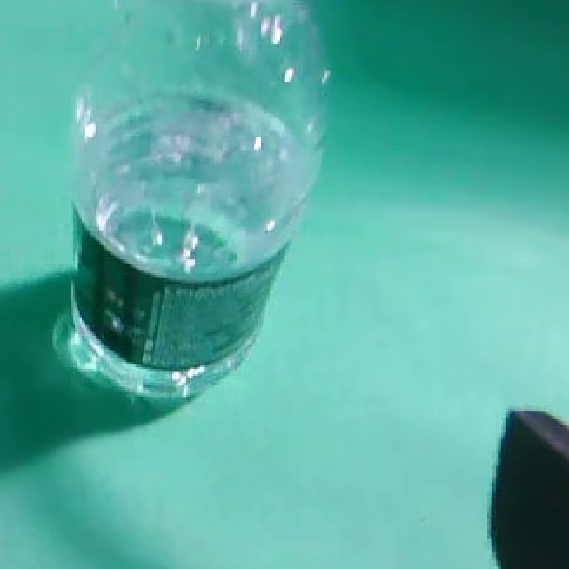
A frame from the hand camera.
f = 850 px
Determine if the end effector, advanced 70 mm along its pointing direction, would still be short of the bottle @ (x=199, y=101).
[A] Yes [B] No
A
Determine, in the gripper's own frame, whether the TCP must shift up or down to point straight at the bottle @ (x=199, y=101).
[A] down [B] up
B
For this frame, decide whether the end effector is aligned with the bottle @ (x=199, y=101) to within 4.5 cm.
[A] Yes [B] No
A
